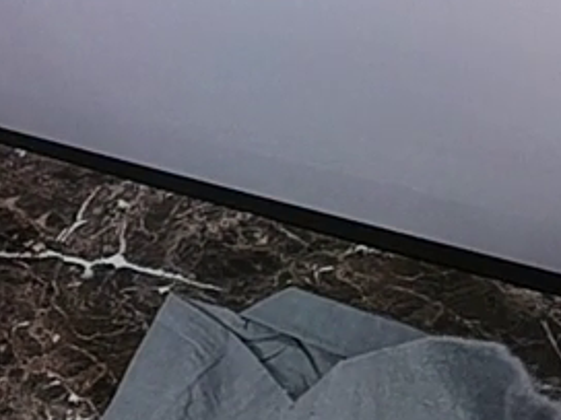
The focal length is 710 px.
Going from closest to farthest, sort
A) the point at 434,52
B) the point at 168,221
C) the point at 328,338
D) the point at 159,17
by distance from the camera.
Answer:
1. the point at 434,52
2. the point at 328,338
3. the point at 159,17
4. the point at 168,221

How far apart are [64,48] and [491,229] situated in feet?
1.350

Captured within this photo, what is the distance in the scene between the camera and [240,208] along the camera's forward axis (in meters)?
0.614

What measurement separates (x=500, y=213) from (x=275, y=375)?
0.202 metres

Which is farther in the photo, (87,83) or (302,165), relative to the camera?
(87,83)

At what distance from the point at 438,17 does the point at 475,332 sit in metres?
0.216

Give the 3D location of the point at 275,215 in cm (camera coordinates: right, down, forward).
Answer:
(-0.4, 0.4, 60.3)

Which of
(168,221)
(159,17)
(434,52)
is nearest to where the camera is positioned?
(434,52)

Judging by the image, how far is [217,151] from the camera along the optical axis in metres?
0.617

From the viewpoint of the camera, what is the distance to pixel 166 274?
56.0 centimetres

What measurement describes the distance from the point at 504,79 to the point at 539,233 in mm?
135

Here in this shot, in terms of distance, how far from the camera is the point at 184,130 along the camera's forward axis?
62.1 cm

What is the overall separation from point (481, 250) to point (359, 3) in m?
0.223

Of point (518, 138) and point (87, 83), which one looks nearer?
point (518, 138)

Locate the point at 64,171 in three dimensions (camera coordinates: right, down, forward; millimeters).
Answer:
(-213, -37, 677)

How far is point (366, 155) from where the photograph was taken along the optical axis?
532mm

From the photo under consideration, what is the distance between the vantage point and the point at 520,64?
1.341 ft

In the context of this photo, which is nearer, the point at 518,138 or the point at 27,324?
the point at 518,138

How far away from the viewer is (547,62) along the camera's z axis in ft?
1.306

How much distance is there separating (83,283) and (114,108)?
174 mm

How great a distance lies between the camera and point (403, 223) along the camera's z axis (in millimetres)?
564

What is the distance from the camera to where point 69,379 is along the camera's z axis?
1.650 feet

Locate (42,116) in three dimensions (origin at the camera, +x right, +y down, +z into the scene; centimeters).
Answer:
(-25.7, -9.9, 72.8)
